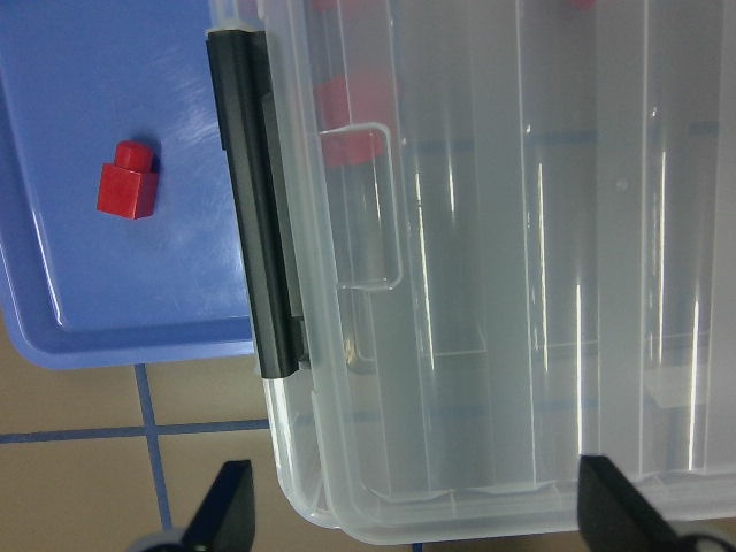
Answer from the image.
**How far off is the spot at (x=81, y=363) from whoever took this picture? Reply in plain English.**
It's roughly 44.2 centimeters from the lens.

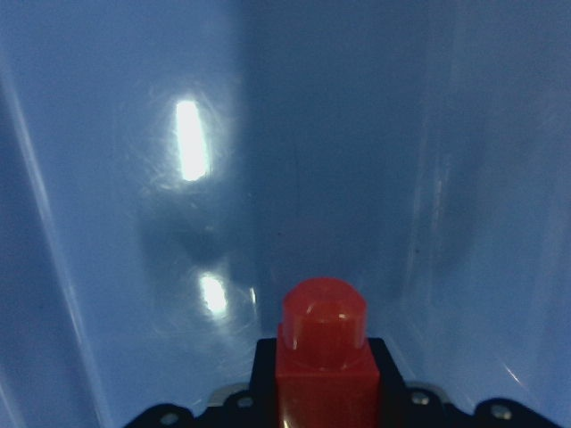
**How far off is the spot at (x=438, y=81) from whoever took this picture? Reply in plain English.**
It's roughly 13.5 centimeters from the lens.

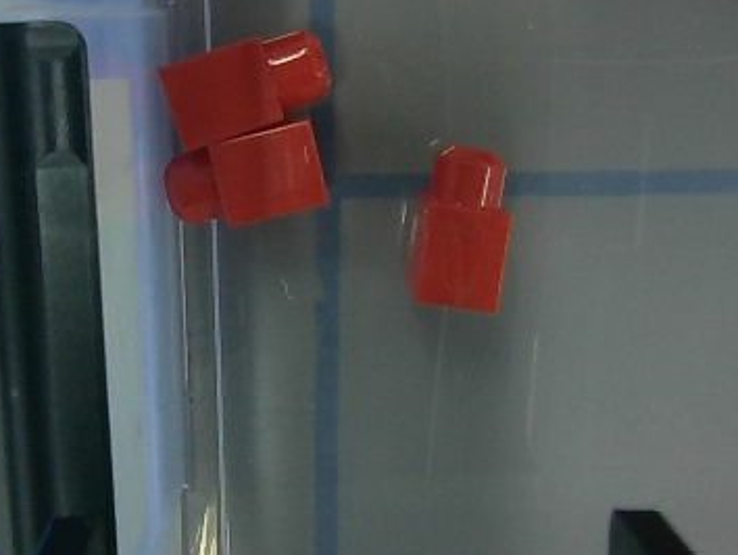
**How far off is the spot at (x=588, y=491) from whoever took this picture? Reply in plain English.**
It's roughly 41.6 centimeters from the lens.

